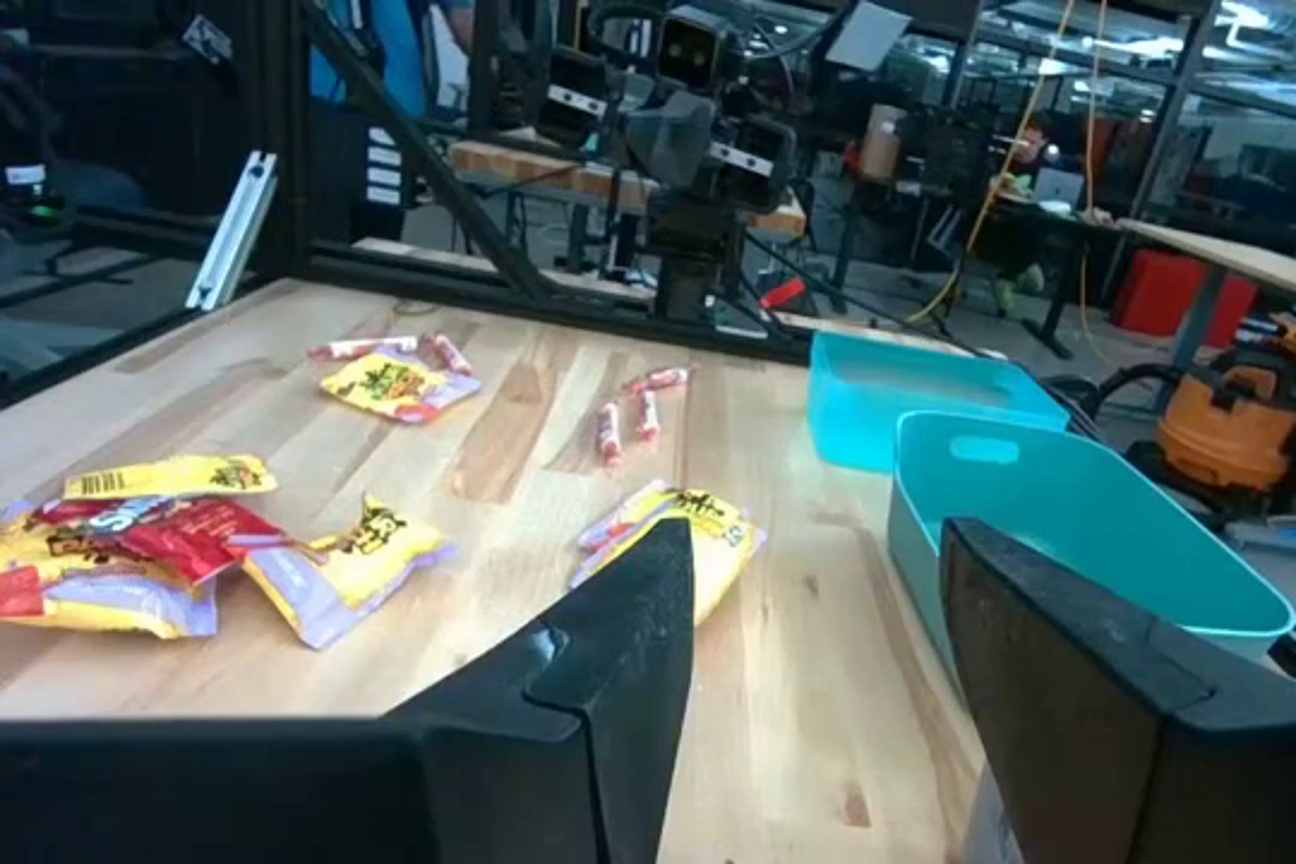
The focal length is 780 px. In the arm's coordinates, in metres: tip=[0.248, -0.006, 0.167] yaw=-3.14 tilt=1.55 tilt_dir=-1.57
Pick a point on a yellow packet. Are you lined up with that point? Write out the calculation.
Yellow packet: at (188, 476)
Where the gripper would land if lowered vertically: below the image
Gap right in the image ~ -0.263 m
Gap up in the image ~ 0.242 m
Image right, in the arm's axes = (cos(yaw), sin(yaw)) = (cos(-3.14), sin(-3.14)) = (-1.000, -0.002)
Image up, in the arm's axes = (-sin(yaw), cos(yaw)) = (0.002, -1.000)
Move = gap right * image right + gap up * image up = -0.263 * (-1.000, -0.002) + 0.242 * (0.002, -1.000) = (0.263, -0.241) m
New position = tip + move = (0.248, -0.006) + (0.263, -0.241) = (0.511, -0.247) m
Distance to move = sqrt(0.263**2 + (-0.241)**2) = 0.357 m
Lined up (within 0.02 m)? 0.357 >= 0.02, so no
